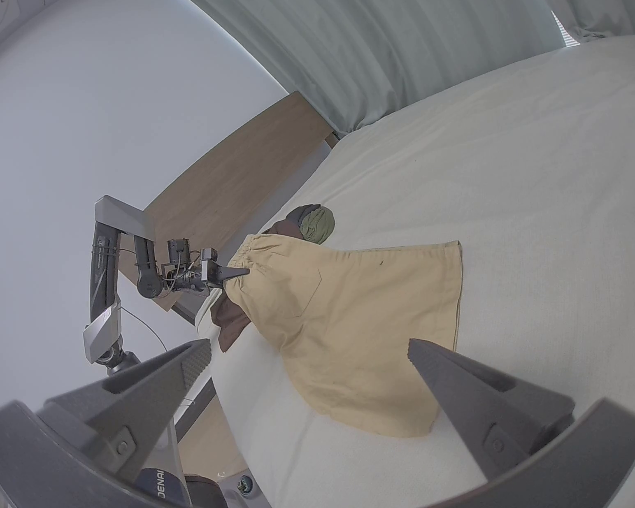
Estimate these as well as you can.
What is the distance between the camera and the spot at <202, 233>, in m?

0.934 m

Which is further into the scene, the spot at <348, 149> or the spot at <316, 116>?

the spot at <316, 116>

Figure out the depth difference between the spot at <182, 327> and the closer spot at <452, 265>
In m, please.

0.633 m

The spot at <361, 115> is how far from the camera, in m?

1.180 m

Distance of the spot at <314, 119> from the lens, in m?

1.290 m

Give the 3D distance separating the spot at <316, 116> and the spot at <452, 265>. In m, please.

1.430 m

How much distance lies between the spot at <314, 119> and the spot at <202, 233>, point to point, in m?

1.045 m

